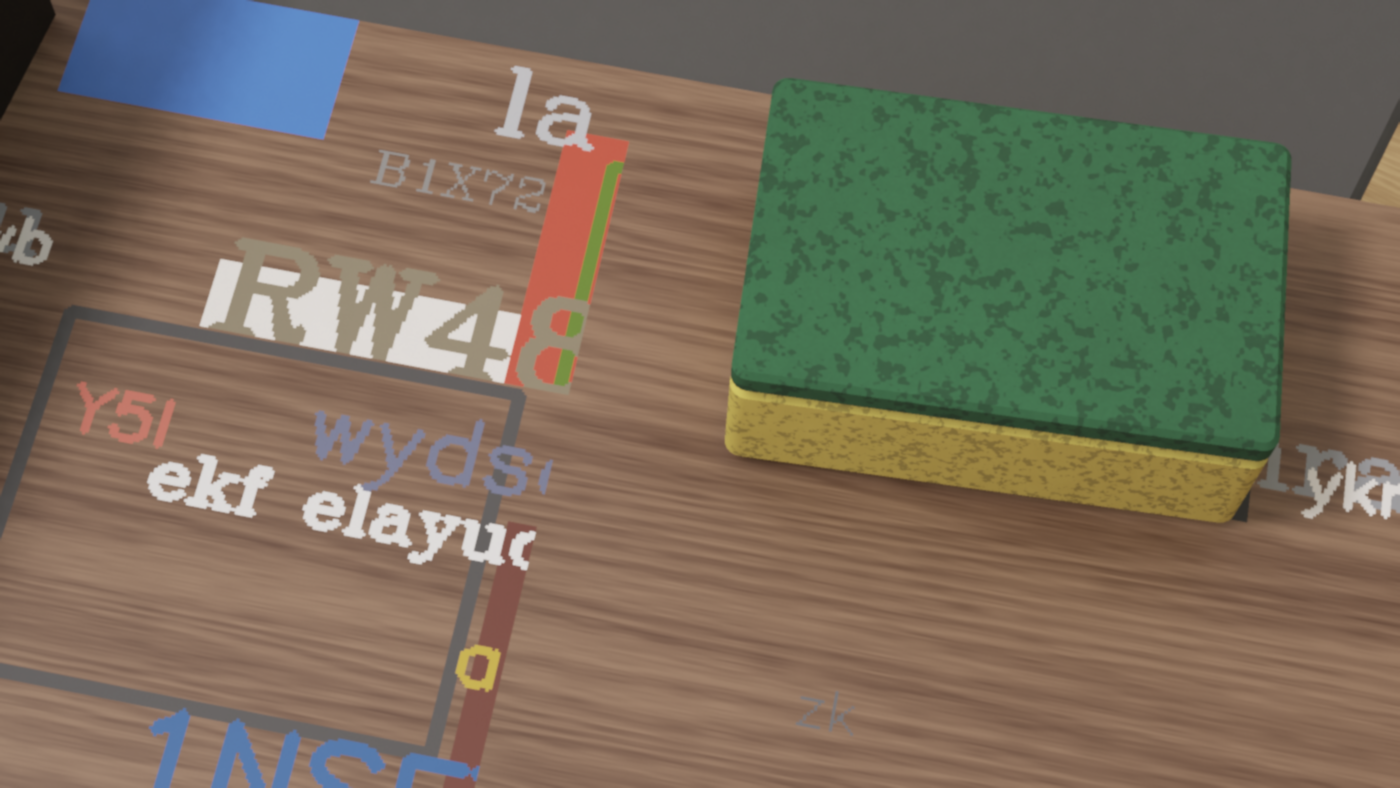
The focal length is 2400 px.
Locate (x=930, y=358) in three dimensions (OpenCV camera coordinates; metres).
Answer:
(0.036, -0.005, 0.372)

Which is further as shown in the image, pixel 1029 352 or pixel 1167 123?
pixel 1167 123

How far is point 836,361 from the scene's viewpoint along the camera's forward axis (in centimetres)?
37.1

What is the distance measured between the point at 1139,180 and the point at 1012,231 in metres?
0.023

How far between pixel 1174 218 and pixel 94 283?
18.1cm

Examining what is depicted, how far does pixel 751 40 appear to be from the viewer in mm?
435

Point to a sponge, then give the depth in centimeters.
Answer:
(1013,301), 37.7 centimeters

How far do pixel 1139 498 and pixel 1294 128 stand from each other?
83 mm

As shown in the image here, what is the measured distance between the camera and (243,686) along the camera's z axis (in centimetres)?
38.1

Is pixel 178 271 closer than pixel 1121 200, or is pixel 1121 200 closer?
pixel 1121 200

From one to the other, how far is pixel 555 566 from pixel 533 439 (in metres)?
0.023

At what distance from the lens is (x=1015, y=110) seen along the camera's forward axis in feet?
1.284

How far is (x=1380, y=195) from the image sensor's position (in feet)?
4.453

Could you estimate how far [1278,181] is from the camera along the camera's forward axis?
387 millimetres

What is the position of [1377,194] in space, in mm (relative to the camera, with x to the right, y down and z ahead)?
(383, -113, 1357)

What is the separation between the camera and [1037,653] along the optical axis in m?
0.387

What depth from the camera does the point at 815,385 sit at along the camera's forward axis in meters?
0.370

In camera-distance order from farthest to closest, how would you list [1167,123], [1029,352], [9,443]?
1. [1167,123]
2. [9,443]
3. [1029,352]
